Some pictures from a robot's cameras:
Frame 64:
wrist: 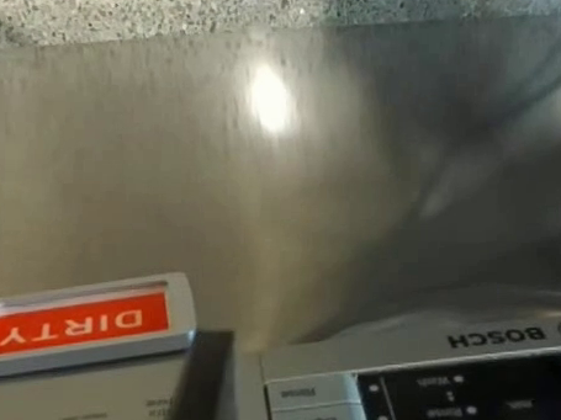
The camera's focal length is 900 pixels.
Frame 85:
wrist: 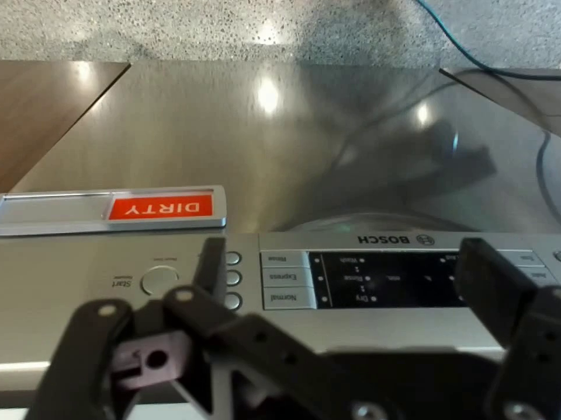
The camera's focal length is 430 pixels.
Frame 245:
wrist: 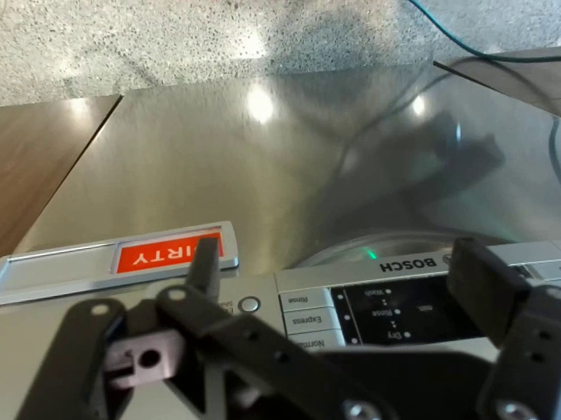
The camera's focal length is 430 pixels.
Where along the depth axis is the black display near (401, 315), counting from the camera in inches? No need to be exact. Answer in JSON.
{"estimate_in": 10}
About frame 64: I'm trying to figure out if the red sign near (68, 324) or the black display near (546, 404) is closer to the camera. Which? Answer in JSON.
{"estimate": "black display"}
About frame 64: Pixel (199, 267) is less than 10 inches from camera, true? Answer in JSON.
{"estimate": false}
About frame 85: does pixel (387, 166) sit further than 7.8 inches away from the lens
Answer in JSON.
{"estimate": true}
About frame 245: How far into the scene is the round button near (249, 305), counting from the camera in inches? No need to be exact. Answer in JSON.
{"estimate_in": 10}
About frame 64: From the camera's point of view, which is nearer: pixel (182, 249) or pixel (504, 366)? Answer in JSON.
{"estimate": "pixel (504, 366)"}
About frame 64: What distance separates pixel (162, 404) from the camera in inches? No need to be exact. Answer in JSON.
{"estimate_in": 11}
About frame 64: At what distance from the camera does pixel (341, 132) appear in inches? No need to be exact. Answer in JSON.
{"estimate_in": 24}
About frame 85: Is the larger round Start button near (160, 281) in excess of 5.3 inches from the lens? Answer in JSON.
{"estimate": true}
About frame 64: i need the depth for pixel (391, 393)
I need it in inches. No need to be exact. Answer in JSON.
{"estimate_in": 11}
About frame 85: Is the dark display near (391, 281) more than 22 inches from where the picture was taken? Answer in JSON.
{"estimate": false}
